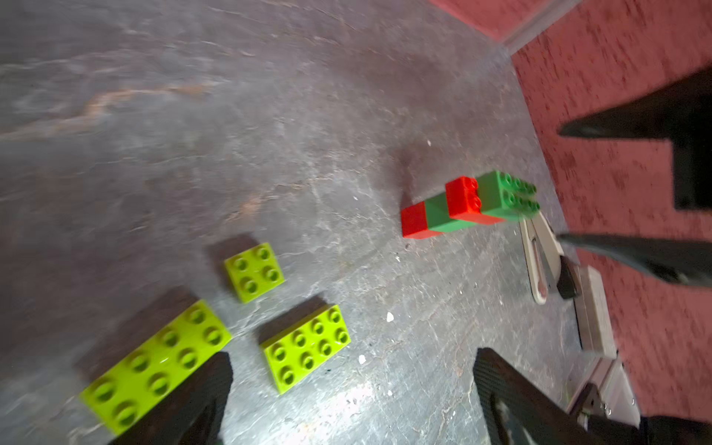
claw tip to the square lime brick at [253, 267] distance (m): 0.112
fingertip-to-top lime brick at [142, 379] distance (m): 0.124
